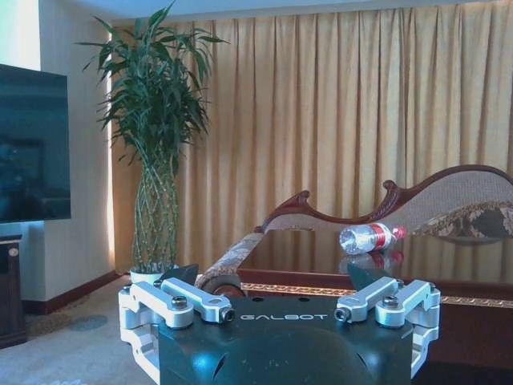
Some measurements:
Operator: How far from the camera would you say the bottle at (364, 238) is, in inches? Just the number.
Robot: 28
Operator: How far from the camera would you say the red label at (380, 234) is, in inches? Just the number.
Robot: 29
Operator: How far from the camera would you say the potted plant is, in inches? Just the number.
Robot: 80
